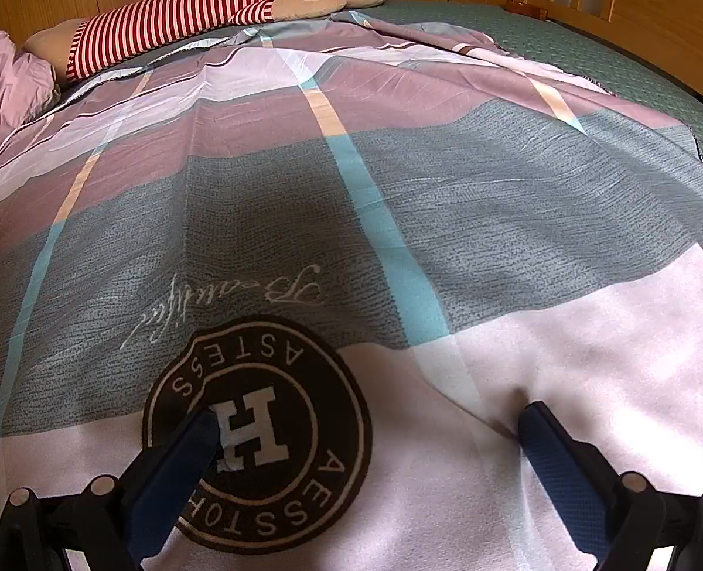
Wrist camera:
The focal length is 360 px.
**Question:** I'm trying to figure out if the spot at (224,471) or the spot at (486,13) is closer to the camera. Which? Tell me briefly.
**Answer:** the spot at (224,471)

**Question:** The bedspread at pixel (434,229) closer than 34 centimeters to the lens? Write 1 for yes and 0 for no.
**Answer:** 1

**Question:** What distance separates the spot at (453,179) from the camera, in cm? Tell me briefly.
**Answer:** Looks like 18.1 centimeters.

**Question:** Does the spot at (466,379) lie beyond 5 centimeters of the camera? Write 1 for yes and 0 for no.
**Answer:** 1

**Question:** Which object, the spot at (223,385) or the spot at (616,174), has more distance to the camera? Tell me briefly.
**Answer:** I think the spot at (616,174).

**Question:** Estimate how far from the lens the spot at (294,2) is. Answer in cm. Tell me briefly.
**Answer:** Somewhere near 60.1 centimeters.

